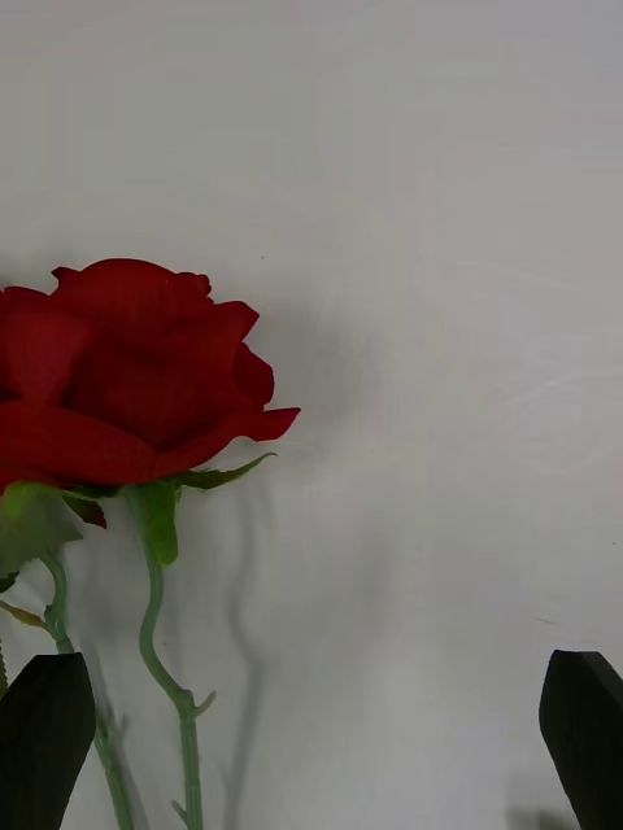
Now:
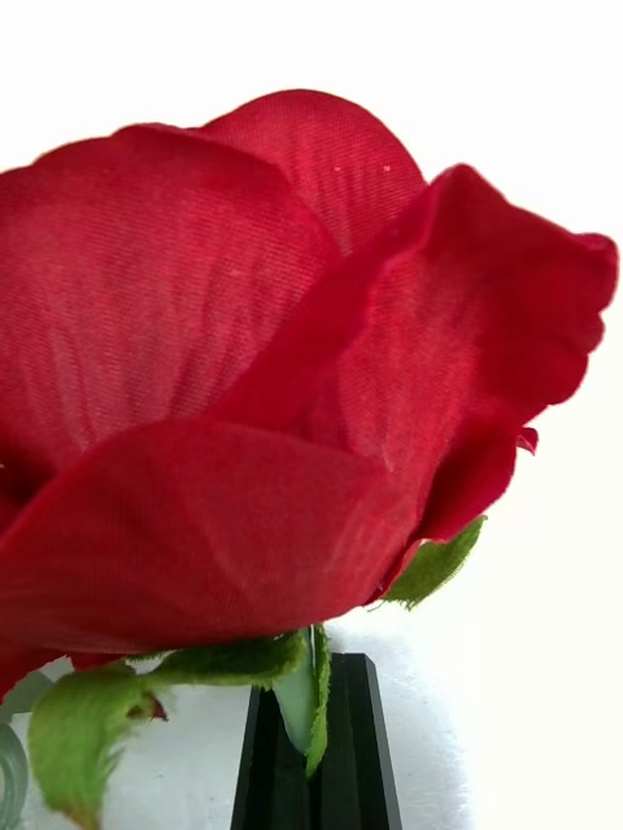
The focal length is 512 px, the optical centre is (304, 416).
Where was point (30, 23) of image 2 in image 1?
[25, 151]
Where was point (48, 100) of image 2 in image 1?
[39, 197]
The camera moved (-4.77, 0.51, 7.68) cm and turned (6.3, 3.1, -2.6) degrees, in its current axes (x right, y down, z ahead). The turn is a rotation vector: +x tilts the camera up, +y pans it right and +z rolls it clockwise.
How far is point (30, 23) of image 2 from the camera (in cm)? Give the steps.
In image 1: (25, 151)
Lens distortion: small
With the camera's turn undone = (25, 151) rotated by (-6.3, -3.1, 2.6) degrees = (14, 200)
Shift in y = 200 - 23 = 177 px
Pixels from centre = 200 - 416 = -216 px
Depth = (focal length * move down - pixels from centre * move ahead) / shift = (512 * 0.51 - (-216) * 7.68) / 177 = (261.12 - (-1658.88)) / 177 = 1920 / 177 = 10.8 cm
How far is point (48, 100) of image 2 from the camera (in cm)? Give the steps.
In image 1: (39, 197)
Lens distortion: small
With the camera's turn undone = (39, 197) rotated by (-6.3, -3.1, 2.6) degrees = (24, 244)
Shift in y = 244 - 100 = 144 px
Pixels from centre = 244 - 416 = -172 px
Depth = (focal length * move down - pixels from centre * move ahead) / shift = (512 * 0.51 - (-172) * 7.68) / 144 = (261.12 - (-1320.96)) / 144 = 1582.08 / 144 = 11.0 cm
